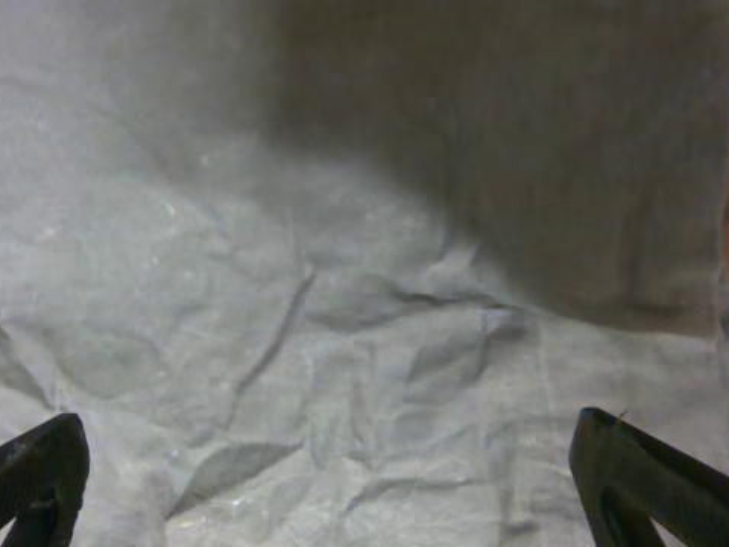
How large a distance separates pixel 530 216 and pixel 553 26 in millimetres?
53

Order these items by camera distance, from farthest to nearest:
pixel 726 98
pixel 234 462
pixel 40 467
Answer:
pixel 234 462
pixel 726 98
pixel 40 467

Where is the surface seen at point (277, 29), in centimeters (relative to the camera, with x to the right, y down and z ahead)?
(-2.8, -7.8, 15.5)

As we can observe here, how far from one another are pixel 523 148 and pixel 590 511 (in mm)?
97

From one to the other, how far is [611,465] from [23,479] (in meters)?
0.10

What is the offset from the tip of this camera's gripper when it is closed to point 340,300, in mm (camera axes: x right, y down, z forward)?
(0, -26, 71)

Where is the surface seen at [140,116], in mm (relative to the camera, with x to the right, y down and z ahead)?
(-80, -56, 169)

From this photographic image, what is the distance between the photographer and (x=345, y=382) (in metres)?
0.17

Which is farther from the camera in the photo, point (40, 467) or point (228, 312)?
point (228, 312)

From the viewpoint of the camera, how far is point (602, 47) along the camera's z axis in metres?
0.14

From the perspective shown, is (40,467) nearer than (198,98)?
Yes

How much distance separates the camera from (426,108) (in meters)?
0.15

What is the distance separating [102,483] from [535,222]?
199mm

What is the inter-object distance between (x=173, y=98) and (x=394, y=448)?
0.469 ft

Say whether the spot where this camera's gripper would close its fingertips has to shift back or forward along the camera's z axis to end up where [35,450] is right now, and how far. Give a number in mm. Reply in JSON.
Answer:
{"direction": "back", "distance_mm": 18}

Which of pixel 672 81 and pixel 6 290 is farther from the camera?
pixel 6 290

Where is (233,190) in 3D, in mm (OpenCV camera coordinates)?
(-45, -29, 167)

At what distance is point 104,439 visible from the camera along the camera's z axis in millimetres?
196

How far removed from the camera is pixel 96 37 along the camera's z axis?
167mm

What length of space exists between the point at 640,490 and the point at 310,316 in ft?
0.36

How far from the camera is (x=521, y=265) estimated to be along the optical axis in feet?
0.50

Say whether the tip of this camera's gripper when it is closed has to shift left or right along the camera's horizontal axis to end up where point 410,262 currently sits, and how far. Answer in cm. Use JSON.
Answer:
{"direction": "right", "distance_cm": 2.2}

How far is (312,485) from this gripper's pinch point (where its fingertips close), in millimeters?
96

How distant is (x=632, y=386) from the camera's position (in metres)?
0.15

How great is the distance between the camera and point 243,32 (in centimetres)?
15.7

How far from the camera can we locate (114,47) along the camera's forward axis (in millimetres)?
167

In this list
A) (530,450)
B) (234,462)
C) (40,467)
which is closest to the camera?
(40,467)
